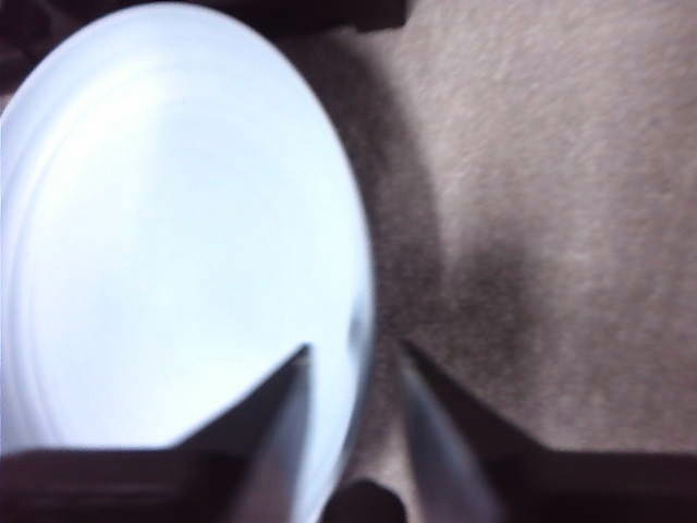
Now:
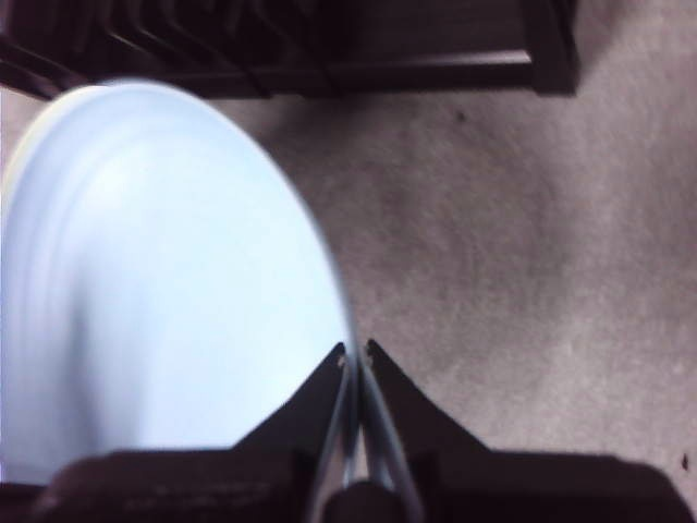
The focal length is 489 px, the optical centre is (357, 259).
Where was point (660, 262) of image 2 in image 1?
[527, 251]
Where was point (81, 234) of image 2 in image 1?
out of view
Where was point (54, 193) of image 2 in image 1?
out of view
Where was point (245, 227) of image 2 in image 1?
out of view
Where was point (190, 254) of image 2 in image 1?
out of view
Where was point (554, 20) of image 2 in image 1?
out of view
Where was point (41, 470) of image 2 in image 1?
out of view
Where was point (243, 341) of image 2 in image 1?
out of view
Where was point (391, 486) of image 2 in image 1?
on the gripper
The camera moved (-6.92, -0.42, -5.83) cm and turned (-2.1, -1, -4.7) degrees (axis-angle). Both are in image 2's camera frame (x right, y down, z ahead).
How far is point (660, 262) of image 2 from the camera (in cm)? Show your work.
Match in image 1: (527, 251)
Lens distortion: small
Corrected for the turn = (527, 251) rotated by (2.1, 1, 4.7) degrees = (538, 247)
Shift in x = 538 - 660 = -122 px
Pixels from centre = 538 - 357 = 181 px
Depth = (focal length × move right - pixels from centre × move ahead) / shift = (489 × (-6.92) - 181 × (-5.83)) / (-122) = (-3383.88 - (-1055.23)) / (-122) = -2328.65 / (-122) = 19.1 cm
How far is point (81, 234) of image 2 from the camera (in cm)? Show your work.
Match in image 1: out of view, so can't triangulate
Depth ≈ 22.4 cm
